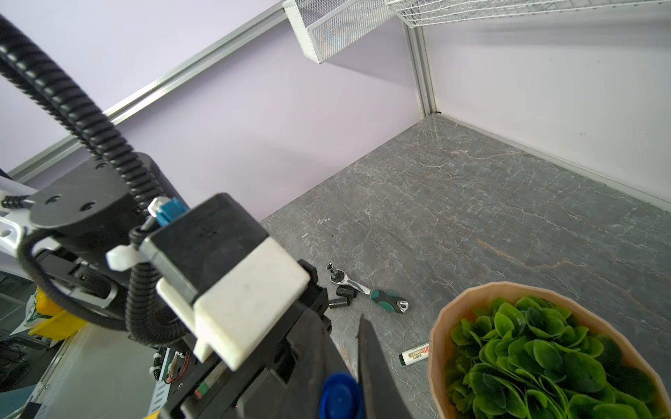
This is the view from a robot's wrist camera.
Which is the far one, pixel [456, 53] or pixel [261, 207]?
That would be pixel [261, 207].
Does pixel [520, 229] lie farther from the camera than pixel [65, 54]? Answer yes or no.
no
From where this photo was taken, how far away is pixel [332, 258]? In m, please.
0.486 m, roughly.
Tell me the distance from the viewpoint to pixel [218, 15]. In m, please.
Its depth is about 0.493 m.
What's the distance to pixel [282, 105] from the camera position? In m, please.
0.611 m, roughly.
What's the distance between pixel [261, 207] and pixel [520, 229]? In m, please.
The distance is about 0.632 m.
